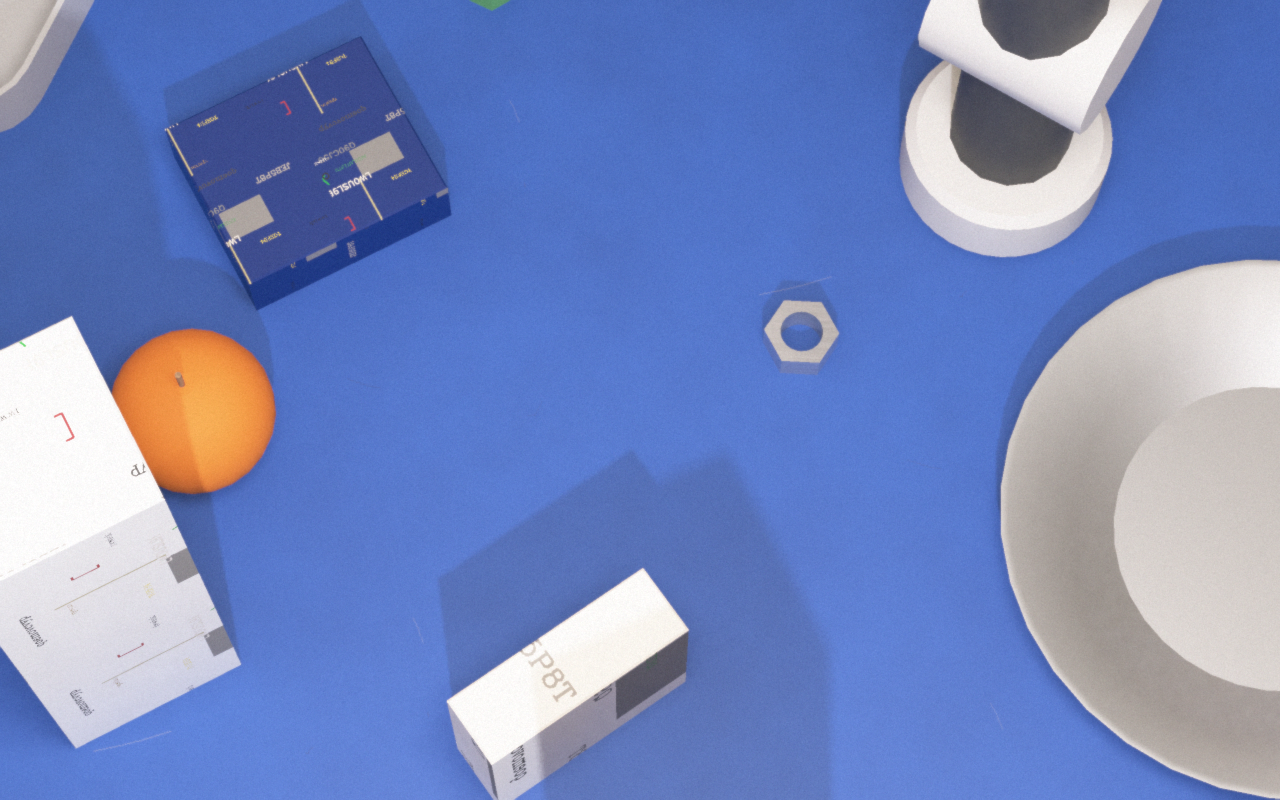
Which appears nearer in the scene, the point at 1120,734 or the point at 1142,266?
the point at 1120,734

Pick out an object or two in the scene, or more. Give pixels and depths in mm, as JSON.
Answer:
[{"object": "nut", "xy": [806, 317], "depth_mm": 1176}]

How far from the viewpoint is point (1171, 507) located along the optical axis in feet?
3.78

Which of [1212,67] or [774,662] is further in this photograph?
[1212,67]

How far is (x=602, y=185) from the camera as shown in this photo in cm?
120.5

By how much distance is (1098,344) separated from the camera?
1.16m

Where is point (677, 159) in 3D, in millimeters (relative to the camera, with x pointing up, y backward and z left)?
(98, -1209, -15)

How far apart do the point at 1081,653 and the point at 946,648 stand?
0.05 m

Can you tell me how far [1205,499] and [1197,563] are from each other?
0.03 meters

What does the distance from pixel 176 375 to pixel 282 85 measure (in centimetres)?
14.8

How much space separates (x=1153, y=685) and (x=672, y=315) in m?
0.24

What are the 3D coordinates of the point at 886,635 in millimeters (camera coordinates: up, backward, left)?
(-90, -1139, -95)

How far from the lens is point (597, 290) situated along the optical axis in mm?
1189

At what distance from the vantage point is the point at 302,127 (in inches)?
46.53

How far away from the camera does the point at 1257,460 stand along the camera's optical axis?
116.0cm

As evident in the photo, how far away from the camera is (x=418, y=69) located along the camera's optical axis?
1.22 m

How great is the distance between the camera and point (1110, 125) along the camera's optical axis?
3.872 ft
